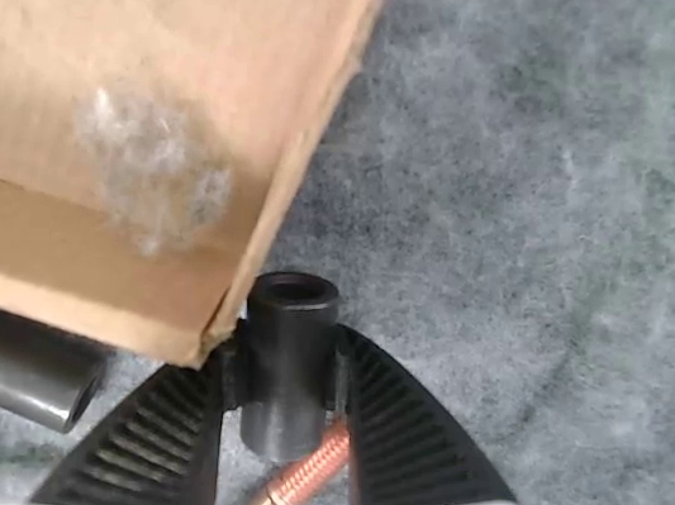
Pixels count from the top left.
### Need depth of the copper bolt seen at (x=289, y=492) from the camera. (Unit: centimetres)
~13.4 centimetres

### Need depth of the dark sleeve seen at (x=285, y=387) from the camera. (Unit: centimetres)
~11.3 centimetres

### Need depth of the cardboard box seen at (x=99, y=134) from the camera. (Unit: centimetres)
~11.2 centimetres

